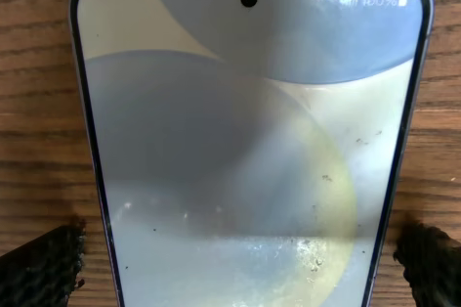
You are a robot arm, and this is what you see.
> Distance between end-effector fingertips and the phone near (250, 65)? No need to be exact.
roughly 5 centimeters
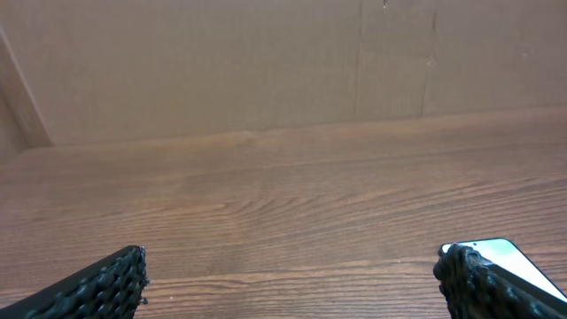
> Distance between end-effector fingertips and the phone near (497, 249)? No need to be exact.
roughly 30 centimeters
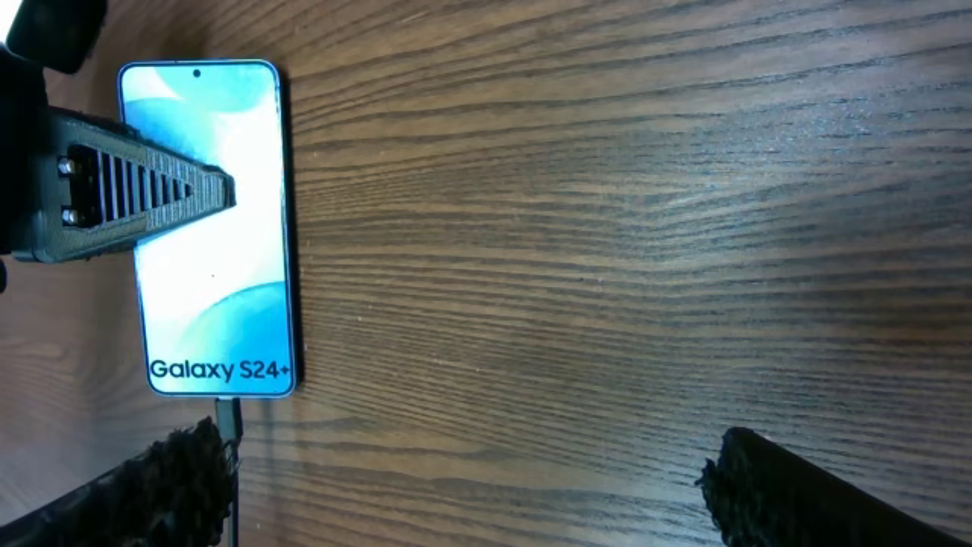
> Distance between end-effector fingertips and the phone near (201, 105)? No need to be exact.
roughly 22 centimeters
